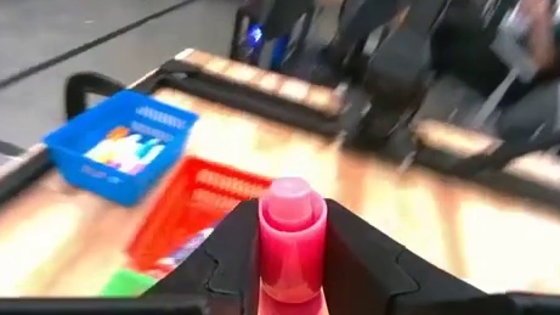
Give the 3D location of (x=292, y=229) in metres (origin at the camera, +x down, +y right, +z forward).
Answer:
(0.016, 0.002, 0.087)

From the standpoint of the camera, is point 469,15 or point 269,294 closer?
point 269,294

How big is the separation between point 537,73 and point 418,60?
1706 mm

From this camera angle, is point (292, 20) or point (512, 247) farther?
point (512, 247)

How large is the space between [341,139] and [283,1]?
0.40 metres

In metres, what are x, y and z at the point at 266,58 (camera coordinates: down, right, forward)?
(-0.553, -0.079, 2.207)

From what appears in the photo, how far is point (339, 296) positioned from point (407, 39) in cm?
51.9

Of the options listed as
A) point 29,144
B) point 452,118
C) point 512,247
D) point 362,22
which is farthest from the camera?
point 452,118

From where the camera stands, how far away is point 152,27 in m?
3.28

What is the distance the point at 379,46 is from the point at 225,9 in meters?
3.83

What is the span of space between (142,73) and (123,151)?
89.42 inches

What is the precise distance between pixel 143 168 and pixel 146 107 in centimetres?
14.4

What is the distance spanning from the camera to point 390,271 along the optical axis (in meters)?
0.07

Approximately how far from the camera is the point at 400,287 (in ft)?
0.20

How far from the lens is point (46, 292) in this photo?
0.32 m

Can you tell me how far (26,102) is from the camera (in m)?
1.99

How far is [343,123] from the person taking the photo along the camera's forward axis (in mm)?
642

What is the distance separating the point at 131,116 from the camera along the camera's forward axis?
516 mm

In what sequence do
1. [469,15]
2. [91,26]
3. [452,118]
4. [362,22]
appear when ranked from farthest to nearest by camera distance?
[91,26] > [452,118] > [469,15] > [362,22]

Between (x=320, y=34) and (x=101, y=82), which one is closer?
(x=101, y=82)

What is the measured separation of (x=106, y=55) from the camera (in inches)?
104.67

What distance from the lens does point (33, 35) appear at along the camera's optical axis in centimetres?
267.1

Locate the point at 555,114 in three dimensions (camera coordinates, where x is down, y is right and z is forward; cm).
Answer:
(-20.0, 128.9, 191.1)
